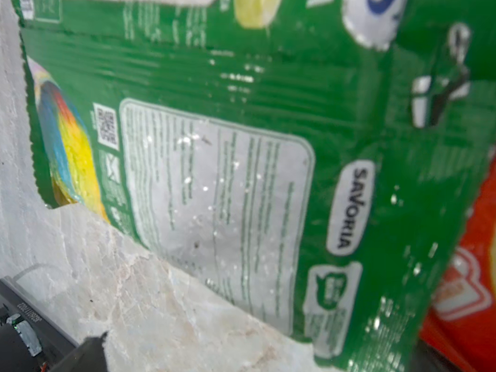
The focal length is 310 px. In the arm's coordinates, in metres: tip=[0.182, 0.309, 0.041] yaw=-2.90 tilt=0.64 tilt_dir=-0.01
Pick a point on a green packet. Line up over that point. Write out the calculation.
Green packet: at (267, 109)
Spot straight below the gripper: (298, 301)
Gap right in the image ~ 0.005 m (measured parallel to the ground, though from here the point appears left of the landing spot)
Gap up in the image ~ 0.069 m
Image right, in the arm's axes = (cos(yaw), sin(yaw)) = (cos(-2.90), sin(-2.90)) = (-0.971, -0.239)
Image up, in the arm's axes = (-sin(yaw), cos(yaw)) = (0.239, -0.971)
Move = gap right * image right + gap up * image up = 0.005 * (-0.971, -0.239) + 0.069 * (0.239, -0.971) = (0.012, -0.068) m
New position = tip + move = (0.182, 0.309) + (0.012, -0.068) = (0.194, 0.241) m
Distance to move = sqrt(0.012**2 + (-0.068)**2) = 0.069 m
Lined up before moving (within 0.02 m)? 0.069 >= 0.02, so no
